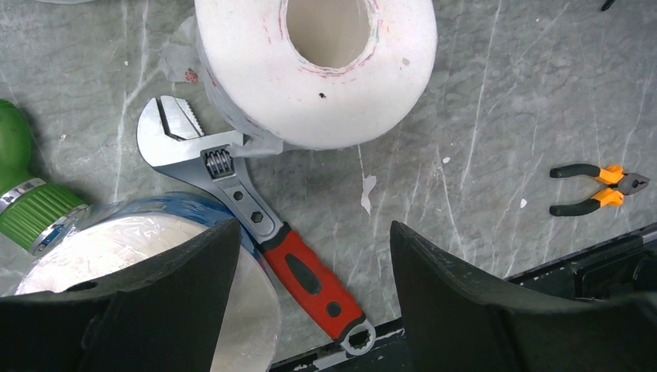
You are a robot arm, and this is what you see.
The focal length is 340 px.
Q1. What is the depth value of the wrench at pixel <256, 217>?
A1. 9.9 inches, roughly.

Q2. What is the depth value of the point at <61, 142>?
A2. 8.4 inches, roughly.

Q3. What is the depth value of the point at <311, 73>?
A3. 5.7 inches, roughly.

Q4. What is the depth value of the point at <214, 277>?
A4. 4.5 inches, roughly.

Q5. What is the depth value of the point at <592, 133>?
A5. 14.4 inches, roughly.

